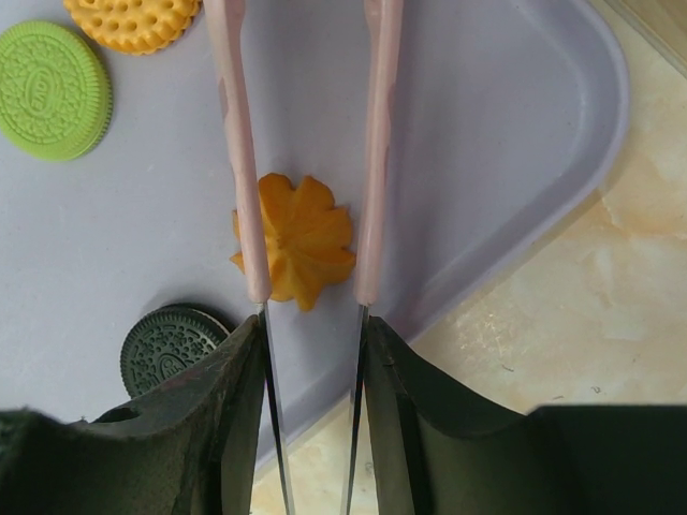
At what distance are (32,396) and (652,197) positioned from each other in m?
0.24

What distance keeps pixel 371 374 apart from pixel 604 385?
90 mm

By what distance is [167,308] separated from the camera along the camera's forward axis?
0.16 m

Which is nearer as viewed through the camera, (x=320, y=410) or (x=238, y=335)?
(x=238, y=335)

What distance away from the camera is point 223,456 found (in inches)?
3.04

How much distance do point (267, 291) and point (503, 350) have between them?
82 millimetres

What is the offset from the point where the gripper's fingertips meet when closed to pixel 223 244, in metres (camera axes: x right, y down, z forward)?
(-0.034, -0.026, 0.013)

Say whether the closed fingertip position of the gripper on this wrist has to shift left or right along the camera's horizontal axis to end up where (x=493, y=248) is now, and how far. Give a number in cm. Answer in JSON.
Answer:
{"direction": "right", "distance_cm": 5.6}

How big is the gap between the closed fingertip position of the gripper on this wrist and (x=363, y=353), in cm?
1.7

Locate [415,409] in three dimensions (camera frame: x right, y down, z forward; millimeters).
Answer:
(12, 25, 76)

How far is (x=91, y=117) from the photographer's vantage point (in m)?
0.15

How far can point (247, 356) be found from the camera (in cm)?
10.7

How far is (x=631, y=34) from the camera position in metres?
0.13

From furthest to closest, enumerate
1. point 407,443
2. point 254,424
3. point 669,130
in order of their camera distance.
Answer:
point 669,130 → point 254,424 → point 407,443

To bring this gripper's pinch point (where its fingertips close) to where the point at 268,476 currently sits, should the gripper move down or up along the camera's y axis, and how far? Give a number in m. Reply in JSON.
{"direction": "down", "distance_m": 0.065}

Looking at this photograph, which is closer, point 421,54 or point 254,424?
point 254,424

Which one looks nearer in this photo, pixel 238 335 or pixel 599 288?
pixel 238 335

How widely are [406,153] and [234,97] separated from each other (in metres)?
0.06

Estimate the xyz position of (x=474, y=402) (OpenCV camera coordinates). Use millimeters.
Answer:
(23, 25, 80)

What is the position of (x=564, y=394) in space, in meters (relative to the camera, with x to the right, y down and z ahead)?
(0.074, 0.046, 0.158)

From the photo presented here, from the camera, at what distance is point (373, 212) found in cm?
14.5

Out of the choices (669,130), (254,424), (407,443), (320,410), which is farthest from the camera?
(320,410)

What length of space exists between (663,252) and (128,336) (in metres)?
0.18

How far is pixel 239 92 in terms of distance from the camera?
13.9 centimetres

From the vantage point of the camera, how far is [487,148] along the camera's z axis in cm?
14.3

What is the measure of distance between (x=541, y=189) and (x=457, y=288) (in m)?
0.04

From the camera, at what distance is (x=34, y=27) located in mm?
150
